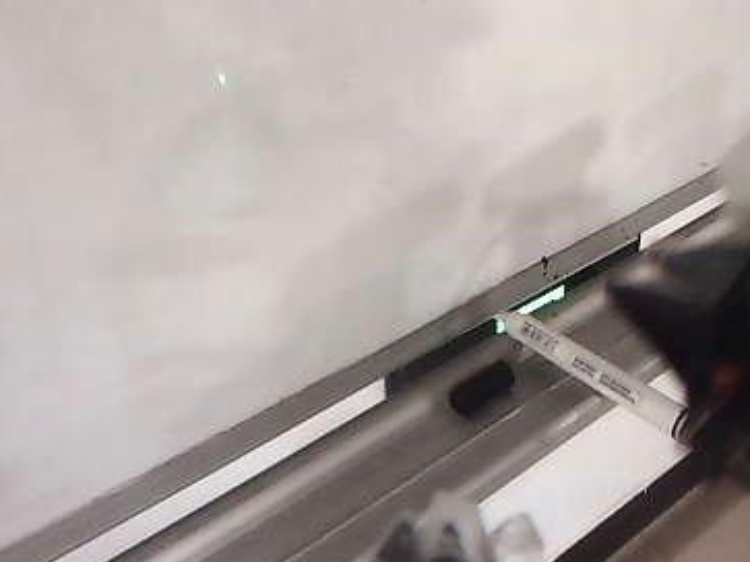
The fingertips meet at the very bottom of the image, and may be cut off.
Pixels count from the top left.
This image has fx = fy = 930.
Centering the tool tip on the tray seen at (246, 515) calls for a sideways translation of 10.7 cm to the left.
Distance from the claw tips to the whiteboard seen at (453, 135) is estimated at 31.8 cm.
The axial distance from the jaws to the tray seen at (246, 515) is 22.1 cm.
